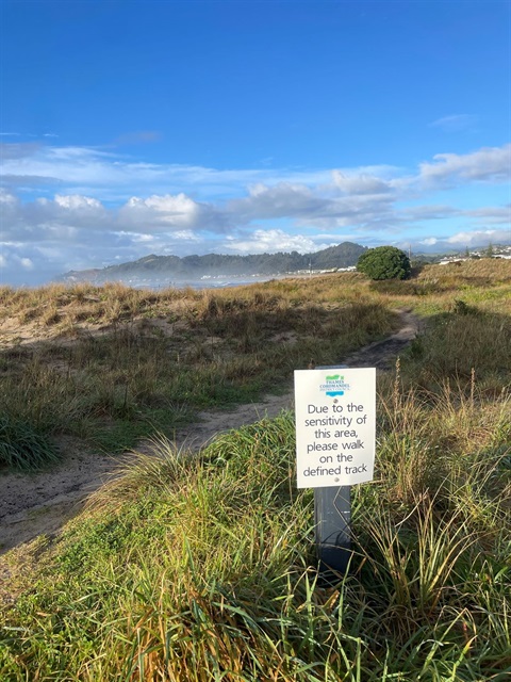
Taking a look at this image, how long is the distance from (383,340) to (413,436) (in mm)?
11828

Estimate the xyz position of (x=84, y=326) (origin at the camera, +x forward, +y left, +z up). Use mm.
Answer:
(16094, 5223, 439)

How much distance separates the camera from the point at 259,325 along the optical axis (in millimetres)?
17109

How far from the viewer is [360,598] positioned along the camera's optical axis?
256 cm

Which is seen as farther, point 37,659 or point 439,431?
point 439,431

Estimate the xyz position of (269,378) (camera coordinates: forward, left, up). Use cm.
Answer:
(1062, -29, -76)

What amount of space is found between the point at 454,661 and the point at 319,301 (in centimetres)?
1951

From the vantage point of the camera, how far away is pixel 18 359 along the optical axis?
1269 centimetres

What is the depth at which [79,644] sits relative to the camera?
242 centimetres

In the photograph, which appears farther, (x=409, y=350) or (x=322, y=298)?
(x=322, y=298)

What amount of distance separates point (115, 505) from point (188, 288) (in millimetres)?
16567

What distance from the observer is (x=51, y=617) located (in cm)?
269

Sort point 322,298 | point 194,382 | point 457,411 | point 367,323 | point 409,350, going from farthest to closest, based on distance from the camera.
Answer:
point 322,298 > point 367,323 > point 409,350 > point 194,382 > point 457,411

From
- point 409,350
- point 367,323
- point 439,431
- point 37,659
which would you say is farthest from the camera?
point 367,323

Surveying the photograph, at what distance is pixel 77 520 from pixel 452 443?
3233 millimetres

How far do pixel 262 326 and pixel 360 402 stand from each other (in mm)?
14644

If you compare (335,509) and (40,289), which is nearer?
(335,509)

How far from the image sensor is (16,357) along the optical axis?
1290 cm

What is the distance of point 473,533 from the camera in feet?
9.45

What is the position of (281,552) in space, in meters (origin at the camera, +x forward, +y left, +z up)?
(2.57, -0.13, -1.03)

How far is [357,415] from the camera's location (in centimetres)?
254

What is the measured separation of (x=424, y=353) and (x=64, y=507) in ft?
25.7

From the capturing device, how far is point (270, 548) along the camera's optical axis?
266cm
